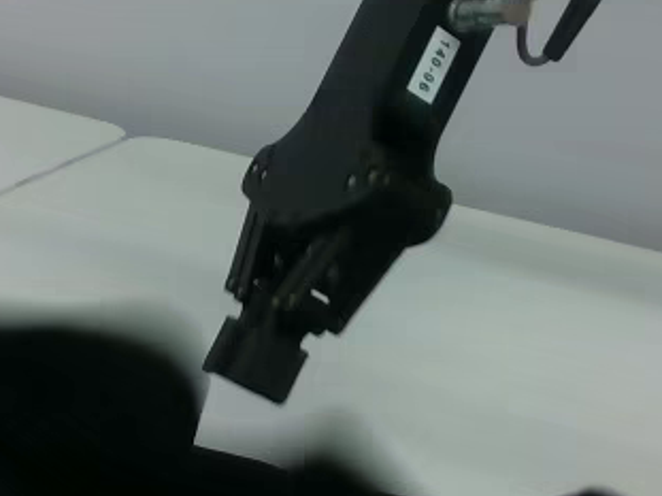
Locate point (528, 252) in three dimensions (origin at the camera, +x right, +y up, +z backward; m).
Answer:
(0.120, -0.003, -0.803)

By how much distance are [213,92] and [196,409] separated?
44.1cm

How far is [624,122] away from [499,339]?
0.274 metres

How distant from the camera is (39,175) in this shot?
0.782 m

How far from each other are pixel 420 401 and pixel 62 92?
0.475 meters

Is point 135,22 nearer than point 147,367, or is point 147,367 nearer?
point 147,367

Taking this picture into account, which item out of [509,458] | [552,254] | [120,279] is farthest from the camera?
[552,254]

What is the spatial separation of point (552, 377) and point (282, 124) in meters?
0.358

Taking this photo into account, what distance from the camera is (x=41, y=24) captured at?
0.932m

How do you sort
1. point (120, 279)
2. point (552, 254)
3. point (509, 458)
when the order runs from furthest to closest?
point (552, 254) > point (120, 279) > point (509, 458)

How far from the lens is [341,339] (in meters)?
0.625

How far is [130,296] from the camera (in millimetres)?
627

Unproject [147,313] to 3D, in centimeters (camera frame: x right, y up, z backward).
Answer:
(-8.7, -3.1, -61.0)

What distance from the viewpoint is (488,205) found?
2.977ft

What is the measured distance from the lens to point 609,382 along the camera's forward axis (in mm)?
635

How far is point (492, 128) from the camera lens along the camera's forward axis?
0.894 metres

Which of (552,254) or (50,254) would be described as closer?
(50,254)

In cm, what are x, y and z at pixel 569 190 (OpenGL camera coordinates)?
(16.0, 3.9, -89.7)

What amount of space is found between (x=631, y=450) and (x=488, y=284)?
0.184m

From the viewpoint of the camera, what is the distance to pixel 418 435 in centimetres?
54.4

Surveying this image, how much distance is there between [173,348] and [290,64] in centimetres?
37.4

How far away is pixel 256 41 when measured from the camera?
904 mm
